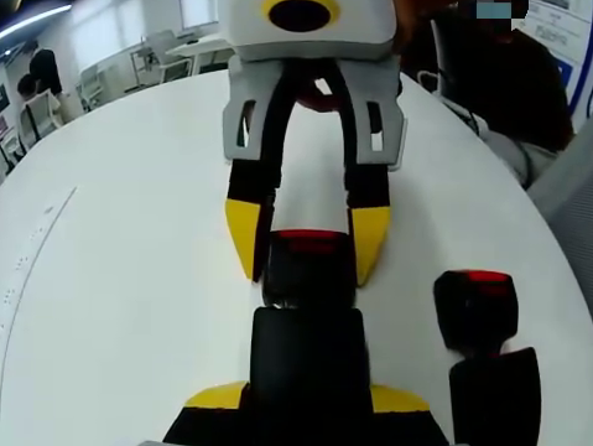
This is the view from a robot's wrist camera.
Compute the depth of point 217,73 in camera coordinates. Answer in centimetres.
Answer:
About 52.3 centimeters.
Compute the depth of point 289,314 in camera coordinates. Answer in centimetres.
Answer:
About 11.0 centimeters.
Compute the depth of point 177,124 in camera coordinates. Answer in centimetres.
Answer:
About 33.1 centimeters.
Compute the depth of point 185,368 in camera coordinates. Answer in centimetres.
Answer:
About 12.0 centimeters.
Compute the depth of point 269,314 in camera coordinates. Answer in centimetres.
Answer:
About 11.0 centimeters.
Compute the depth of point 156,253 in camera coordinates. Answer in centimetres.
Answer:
About 17.6 centimeters.
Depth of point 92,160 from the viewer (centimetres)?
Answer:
About 30.2 centimeters.
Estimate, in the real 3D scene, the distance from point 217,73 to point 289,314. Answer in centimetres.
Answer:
About 60.0 centimeters.
